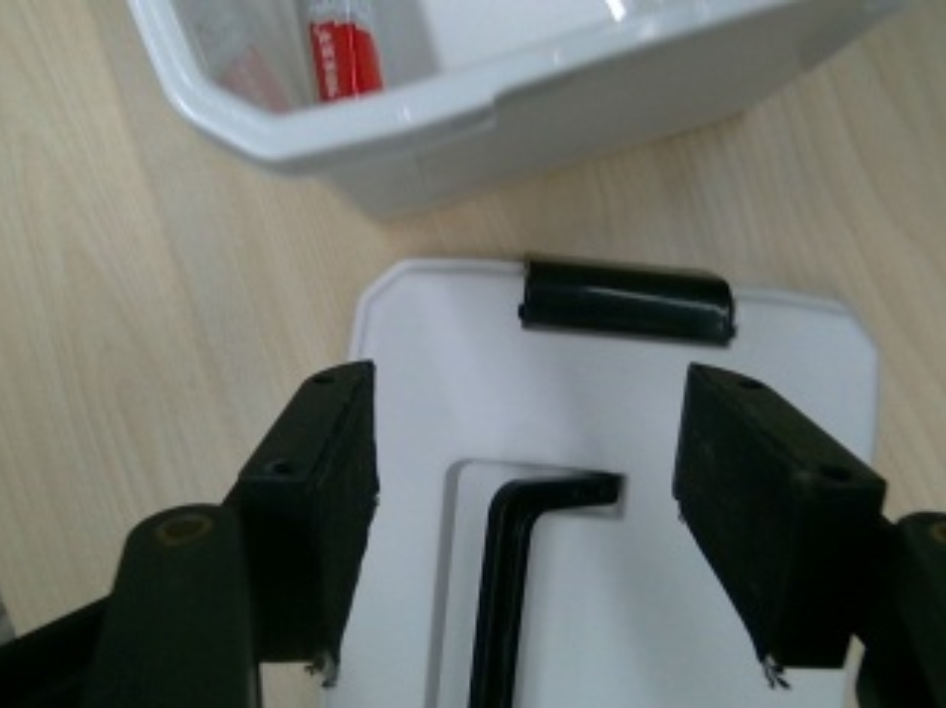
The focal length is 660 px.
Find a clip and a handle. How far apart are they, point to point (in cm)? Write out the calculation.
Clip: at (625, 296), depth ≈ 21.3 cm
Handle: at (510, 588), depth ≈ 20.5 cm
Difference across the image ≈ 10.0 cm
Depth difference = 21.3 − 20.5 = 0.8 cm
Total distance = √(difference across the image² + depth difference²) = √(10.0² + 0.8²) = 10.0 cm
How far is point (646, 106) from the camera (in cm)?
17.5
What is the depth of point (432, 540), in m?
0.22
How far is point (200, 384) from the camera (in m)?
0.24
